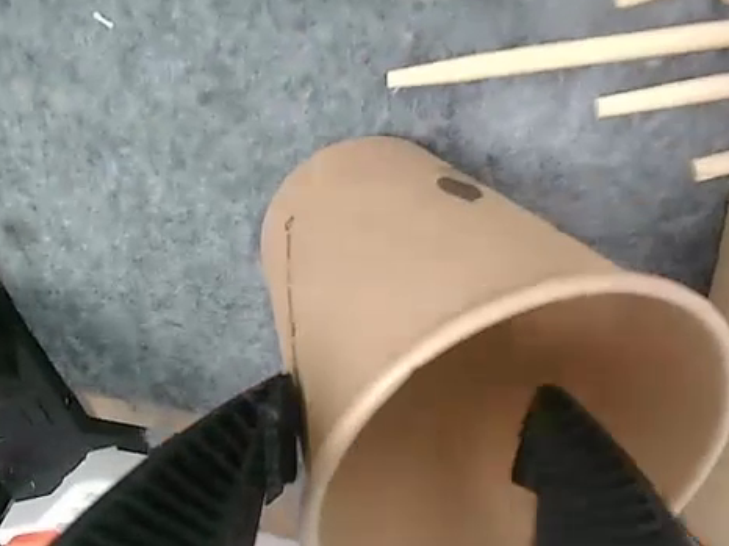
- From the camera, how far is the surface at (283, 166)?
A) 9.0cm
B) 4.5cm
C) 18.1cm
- C)
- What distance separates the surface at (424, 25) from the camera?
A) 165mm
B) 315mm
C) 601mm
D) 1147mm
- A)
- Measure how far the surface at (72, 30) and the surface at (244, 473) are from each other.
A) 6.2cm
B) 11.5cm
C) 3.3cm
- B)
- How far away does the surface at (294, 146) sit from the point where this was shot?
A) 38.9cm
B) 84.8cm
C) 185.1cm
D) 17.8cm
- D)
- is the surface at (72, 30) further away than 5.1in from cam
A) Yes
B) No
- A)
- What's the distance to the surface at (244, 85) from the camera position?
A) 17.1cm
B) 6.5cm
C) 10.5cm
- A)
